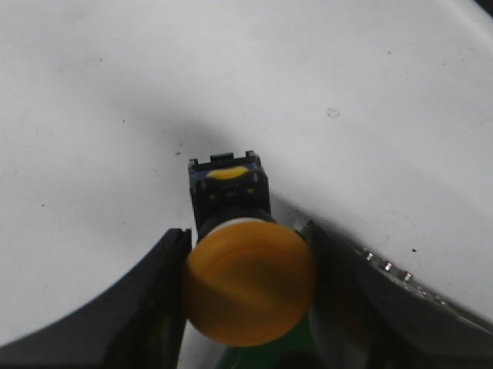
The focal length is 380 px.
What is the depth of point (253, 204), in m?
0.14
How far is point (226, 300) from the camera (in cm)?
9.7
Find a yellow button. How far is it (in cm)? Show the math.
Location: (249, 273)
Edge pixels: (182, 284), (314, 284)
Apparent span = 314 - 182 = 132 px
Real span ≈ 3.5 cm
Depth = focal length * real span / apparent span = 380 * 3.5 / 132 = 10.1 cm
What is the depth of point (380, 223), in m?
0.28
